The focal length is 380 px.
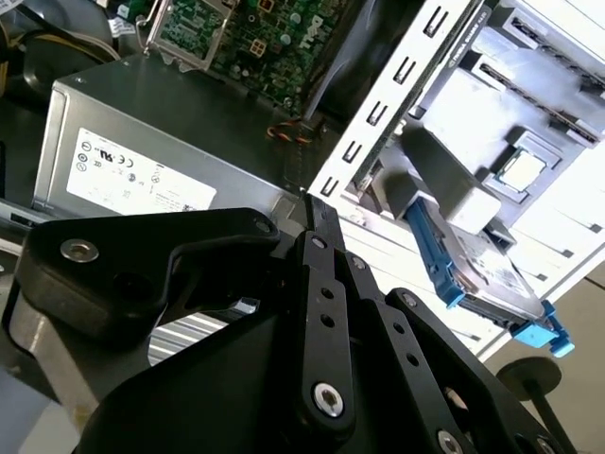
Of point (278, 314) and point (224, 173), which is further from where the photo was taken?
point (224, 173)

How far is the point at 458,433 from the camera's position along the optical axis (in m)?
0.067

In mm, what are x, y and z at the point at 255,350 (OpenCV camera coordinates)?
(-9, 25, 75)

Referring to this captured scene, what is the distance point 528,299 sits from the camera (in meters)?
0.297

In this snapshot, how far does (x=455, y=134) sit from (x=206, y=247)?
321 mm

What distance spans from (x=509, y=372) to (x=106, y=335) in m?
2.171

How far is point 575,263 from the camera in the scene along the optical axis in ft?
1.448

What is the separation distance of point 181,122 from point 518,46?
281mm

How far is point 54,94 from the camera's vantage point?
0.615 feet

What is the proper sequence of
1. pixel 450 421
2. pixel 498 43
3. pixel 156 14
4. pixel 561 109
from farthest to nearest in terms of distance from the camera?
pixel 561 109 > pixel 498 43 > pixel 156 14 > pixel 450 421

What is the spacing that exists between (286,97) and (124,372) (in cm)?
29.7

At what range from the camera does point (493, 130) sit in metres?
0.350

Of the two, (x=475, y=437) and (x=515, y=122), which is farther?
(x=515, y=122)

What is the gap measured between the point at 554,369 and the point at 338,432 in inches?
88.90

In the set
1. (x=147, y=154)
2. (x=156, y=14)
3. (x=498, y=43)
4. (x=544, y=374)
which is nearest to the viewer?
(x=147, y=154)

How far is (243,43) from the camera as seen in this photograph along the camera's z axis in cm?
30.2

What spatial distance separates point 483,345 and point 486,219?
0.349 meters

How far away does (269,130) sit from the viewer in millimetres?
281

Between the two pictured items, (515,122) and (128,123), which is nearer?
(128,123)

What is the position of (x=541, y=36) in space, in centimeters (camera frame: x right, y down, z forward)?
(18.6, -14.8, 28.7)

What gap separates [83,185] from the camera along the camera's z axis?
21.5 centimetres

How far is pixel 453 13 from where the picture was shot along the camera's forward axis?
6.12 inches

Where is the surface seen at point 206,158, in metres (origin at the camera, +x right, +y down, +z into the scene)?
(-0.053, -0.038, 0.206)
